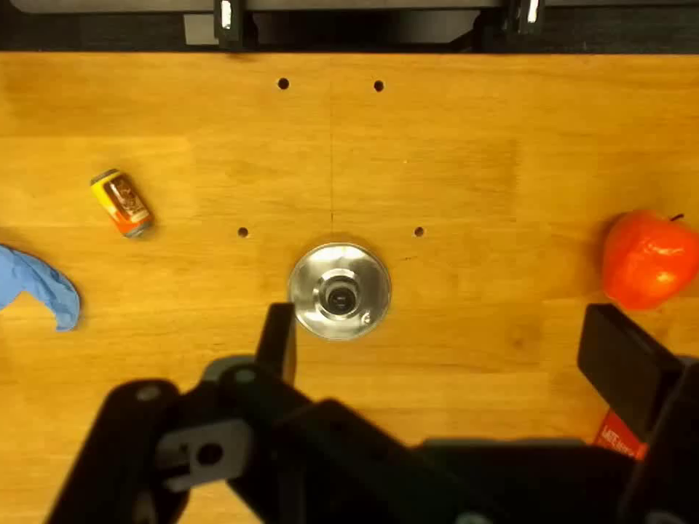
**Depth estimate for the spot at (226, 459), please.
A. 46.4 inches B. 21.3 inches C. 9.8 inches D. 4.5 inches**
D

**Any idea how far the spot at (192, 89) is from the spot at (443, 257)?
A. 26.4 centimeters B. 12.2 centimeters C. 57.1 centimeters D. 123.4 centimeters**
A

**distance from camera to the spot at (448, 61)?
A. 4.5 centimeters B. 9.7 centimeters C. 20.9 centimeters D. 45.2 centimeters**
D

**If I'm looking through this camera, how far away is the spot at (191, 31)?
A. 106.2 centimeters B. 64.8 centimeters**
A

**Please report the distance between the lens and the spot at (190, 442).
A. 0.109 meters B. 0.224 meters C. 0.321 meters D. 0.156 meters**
A

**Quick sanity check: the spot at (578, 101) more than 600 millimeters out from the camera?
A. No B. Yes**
A

